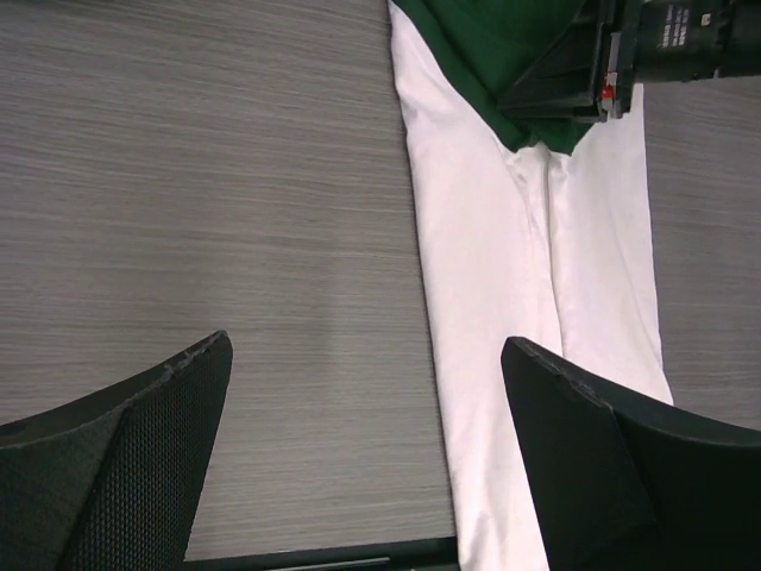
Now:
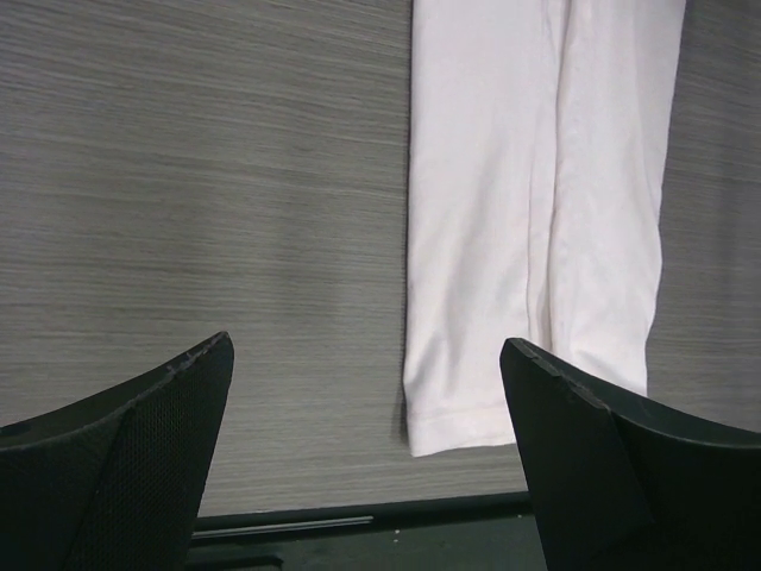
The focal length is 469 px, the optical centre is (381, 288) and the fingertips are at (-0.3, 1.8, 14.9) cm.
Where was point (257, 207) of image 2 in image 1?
[274, 271]
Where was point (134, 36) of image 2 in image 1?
[172, 138]
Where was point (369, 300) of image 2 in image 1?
[375, 348]
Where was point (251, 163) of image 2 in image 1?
[268, 234]
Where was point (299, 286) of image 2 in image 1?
[310, 338]
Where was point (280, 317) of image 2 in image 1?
[294, 366]
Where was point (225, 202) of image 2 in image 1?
[246, 268]
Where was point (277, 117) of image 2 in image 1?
[289, 195]
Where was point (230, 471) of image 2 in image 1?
[251, 512]
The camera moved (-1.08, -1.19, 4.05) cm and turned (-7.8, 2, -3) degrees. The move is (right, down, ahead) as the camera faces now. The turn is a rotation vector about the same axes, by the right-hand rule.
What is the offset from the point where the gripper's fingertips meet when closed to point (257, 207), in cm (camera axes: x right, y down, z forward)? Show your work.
Same point in image 1: (274, 271)
Lens distortion: small
Corrected for the turn = (274, 271) rotated by (7.8, -2, 3) degrees = (258, 200)
Shift in y = 200 - 207 = -7 px, too small to triangulate
Depth: about 30.1 cm
Right of the camera = (x - centre x) * depth / focal length = (257 - 381) * 30.1 / 469 = -8.0 cm
Down from the camera = (y - centre y) * depth / focal length = (207 - 288) * 30.1 / 469 = -5.2 cm
From the fingertips = (right, down, depth) - fingertips = (-8.0, -5.2, 30.1) - (-0.3, 1.8, 14.9) = (-7.7, -7.0, 15.2) cm
Between the fingers? no
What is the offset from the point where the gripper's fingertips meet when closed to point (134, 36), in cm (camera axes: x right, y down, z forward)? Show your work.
Same point in image 1: (172, 138)
Lens distortion: small
Corrected for the turn = (172, 138) rotated by (7.8, -2, 3) degrees = (150, 48)
Shift in x = 150 - 134 = 16 px
Pixels from centre = 150 - 381 = -231 px
Depth = (focal length * move right - pixels from centre * move ahead) / shift = (469 * (-1.08) - (-231) * 4.05) / 16 = (-506.52 - (-935.55)) / 16 = 429.03 / 16 = 26.8 cm
Right of the camera: about -14.3 cm
Down from the camera: about -14.6 cm
From the fingertips = (right, down, depth) - fingertips = (-14.3, -14.6, 26.8) - (-0.3, 1.8, 14.9) = (-14.0, -16.4, 11.9) cm
Between the fingers? no
